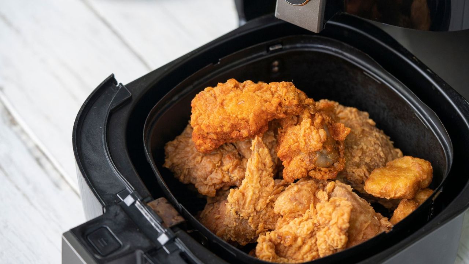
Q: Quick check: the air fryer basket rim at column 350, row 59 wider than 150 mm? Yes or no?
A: yes
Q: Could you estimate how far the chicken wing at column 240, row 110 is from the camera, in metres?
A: about 0.574 m
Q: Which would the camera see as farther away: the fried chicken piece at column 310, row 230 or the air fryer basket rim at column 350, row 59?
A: the air fryer basket rim
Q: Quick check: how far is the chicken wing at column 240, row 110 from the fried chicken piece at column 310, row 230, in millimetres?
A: about 99 mm
